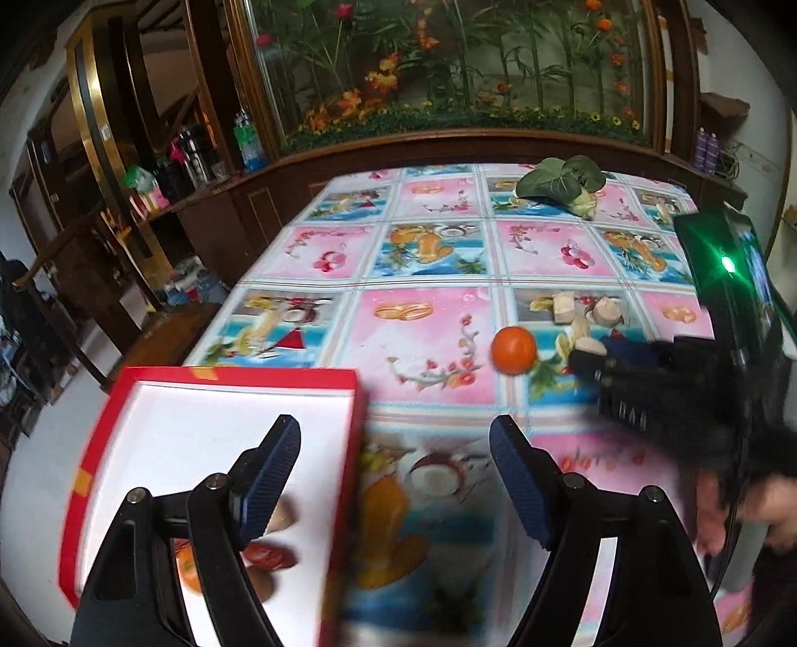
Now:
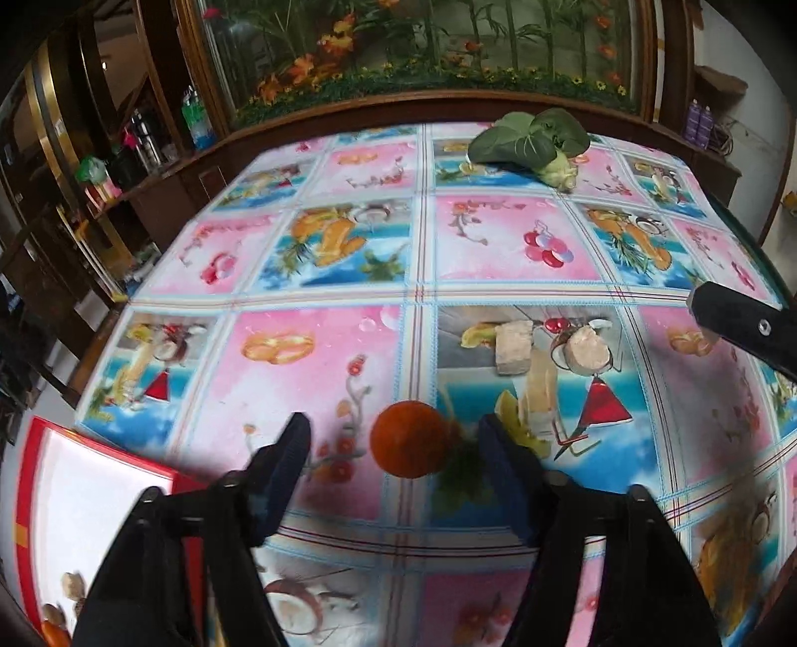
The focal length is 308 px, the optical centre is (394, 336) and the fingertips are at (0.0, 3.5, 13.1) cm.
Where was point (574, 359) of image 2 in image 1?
[599, 315]
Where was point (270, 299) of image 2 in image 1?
[389, 282]
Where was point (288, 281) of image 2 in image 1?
[400, 272]
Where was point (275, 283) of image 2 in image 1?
[390, 273]
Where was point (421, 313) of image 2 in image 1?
[503, 292]
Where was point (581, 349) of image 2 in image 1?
[603, 309]
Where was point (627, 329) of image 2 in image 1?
[632, 304]
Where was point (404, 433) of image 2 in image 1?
[515, 340]
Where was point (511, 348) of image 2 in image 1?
[564, 304]
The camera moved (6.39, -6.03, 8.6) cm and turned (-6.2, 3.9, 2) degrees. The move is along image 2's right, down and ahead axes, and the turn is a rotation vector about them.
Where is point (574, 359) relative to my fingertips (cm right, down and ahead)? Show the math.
Same point in image 1: (599, 315)
Lens distortion: too large to triangulate
Estimated depth ≈ 14.3 cm
Right of the camera ≈ 9.5 cm
Down from the camera ≈ 1.2 cm
Offset = (right, down, depth) - fingertips = (9.5, 1.2, 14.3) - (0.0, 3.5, 13.1) = (9.5, -2.3, 1.2) cm
Is that point where the fingertips would close? no
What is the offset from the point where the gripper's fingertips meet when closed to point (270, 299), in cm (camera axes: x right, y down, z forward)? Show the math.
Same point in image 1: (389, 282)
Lens distortion: too large to triangulate
Estimated depth ≈ 21.8 cm
Right of the camera ≈ -9.4 cm
Down from the camera ≈ -2.8 cm
Offset = (right, down, depth) - fingertips = (-9.4, -2.8, 21.8) - (0.0, 3.5, 13.1) = (-9.4, -6.3, 8.7) cm
Is that point where the fingertips would close? no
